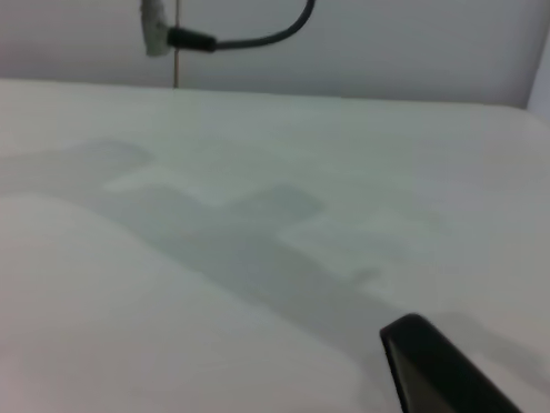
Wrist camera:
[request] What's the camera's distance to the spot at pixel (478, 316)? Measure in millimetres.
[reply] Depth: 384 mm.
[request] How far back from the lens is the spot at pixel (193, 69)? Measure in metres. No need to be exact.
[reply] Approximately 0.66 m.
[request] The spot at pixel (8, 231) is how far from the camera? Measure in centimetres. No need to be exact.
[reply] I'd estimate 39 cm.
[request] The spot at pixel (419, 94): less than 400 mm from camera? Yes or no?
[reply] No
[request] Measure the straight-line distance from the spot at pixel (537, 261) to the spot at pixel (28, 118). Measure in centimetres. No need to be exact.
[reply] About 39 cm.
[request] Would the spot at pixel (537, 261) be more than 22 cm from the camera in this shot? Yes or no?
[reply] Yes
